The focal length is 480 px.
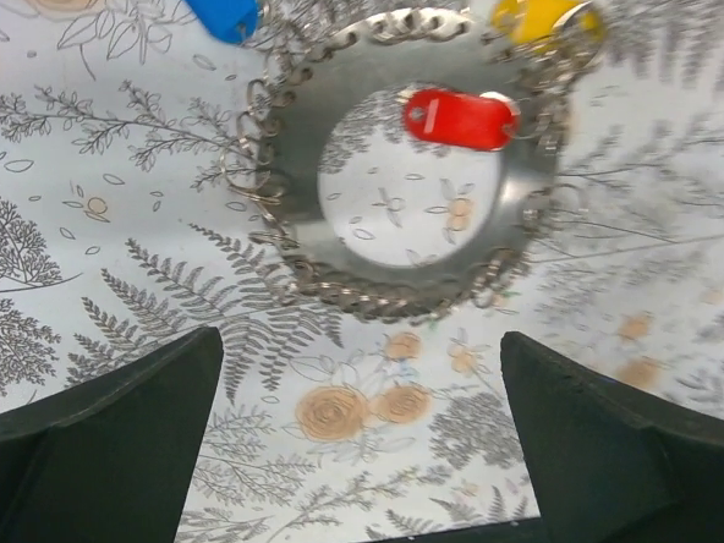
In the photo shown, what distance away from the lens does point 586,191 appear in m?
0.237

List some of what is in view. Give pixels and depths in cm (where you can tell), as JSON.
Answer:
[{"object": "blue key", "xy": [220, 6], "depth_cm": 17.9}, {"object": "yellow key", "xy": [544, 15], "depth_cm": 20.0}, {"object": "keyring", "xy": [532, 168]}, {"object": "red key", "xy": [459, 116], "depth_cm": 20.8}]

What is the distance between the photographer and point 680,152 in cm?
23.6

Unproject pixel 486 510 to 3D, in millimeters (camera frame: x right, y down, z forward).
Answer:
(85, 164, 324)

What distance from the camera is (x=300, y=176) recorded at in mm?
214

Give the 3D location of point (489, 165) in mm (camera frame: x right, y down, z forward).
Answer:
(60, -49, 225)

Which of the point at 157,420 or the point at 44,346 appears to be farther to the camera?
the point at 44,346

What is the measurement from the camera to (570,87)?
21.5 centimetres

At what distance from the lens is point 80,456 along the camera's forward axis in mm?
76

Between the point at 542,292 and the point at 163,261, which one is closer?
the point at 163,261

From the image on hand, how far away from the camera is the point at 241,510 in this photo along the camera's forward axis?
0.291 metres

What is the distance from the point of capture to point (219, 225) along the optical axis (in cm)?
21.8

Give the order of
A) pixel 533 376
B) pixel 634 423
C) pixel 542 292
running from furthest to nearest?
pixel 542 292, pixel 533 376, pixel 634 423

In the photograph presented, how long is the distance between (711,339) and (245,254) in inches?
11.08

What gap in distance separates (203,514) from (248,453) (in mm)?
56

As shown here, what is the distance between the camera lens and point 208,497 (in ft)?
0.928

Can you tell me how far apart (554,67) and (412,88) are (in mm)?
64

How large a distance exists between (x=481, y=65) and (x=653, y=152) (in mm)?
101
